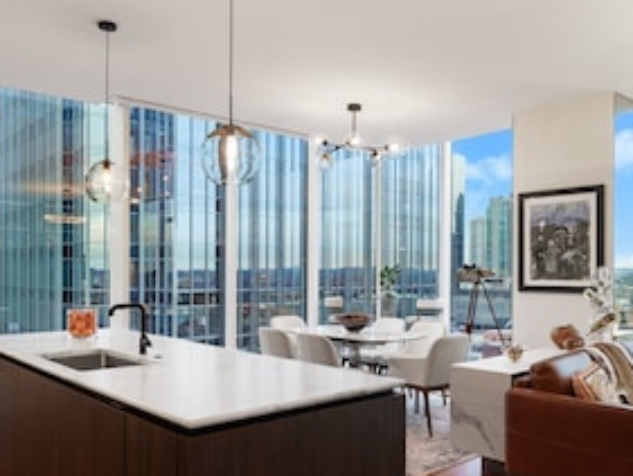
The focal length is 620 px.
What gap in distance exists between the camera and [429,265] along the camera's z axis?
787 centimetres

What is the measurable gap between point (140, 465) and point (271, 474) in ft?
1.46

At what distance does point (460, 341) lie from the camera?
17.1 feet

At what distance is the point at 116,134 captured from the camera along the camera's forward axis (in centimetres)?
598

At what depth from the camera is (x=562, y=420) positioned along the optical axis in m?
3.31

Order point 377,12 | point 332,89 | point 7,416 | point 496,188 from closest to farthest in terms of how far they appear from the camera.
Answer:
point 7,416, point 377,12, point 332,89, point 496,188

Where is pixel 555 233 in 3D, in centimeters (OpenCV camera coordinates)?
(226, -2, 584)

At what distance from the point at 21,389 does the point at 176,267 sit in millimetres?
3312

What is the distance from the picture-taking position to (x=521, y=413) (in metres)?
3.50

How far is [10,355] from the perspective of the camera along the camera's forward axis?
10.5 feet

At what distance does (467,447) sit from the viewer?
4009mm

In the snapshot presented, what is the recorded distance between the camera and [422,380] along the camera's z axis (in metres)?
5.07

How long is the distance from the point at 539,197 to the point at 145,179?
382 centimetres

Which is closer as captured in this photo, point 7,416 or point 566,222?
point 7,416

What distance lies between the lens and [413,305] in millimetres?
7800

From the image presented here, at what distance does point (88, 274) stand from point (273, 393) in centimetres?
410

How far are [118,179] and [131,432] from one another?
249 cm

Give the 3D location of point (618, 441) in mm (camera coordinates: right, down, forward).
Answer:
(1535, 1038, 3075)

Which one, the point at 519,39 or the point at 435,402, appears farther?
the point at 435,402

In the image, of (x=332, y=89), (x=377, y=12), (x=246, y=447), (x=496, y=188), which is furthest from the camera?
(x=496, y=188)

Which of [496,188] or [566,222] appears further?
[496,188]

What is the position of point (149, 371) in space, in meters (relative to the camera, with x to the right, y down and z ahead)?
(-0.74, 0.59, 2.69)

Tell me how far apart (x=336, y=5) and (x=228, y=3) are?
0.64 metres
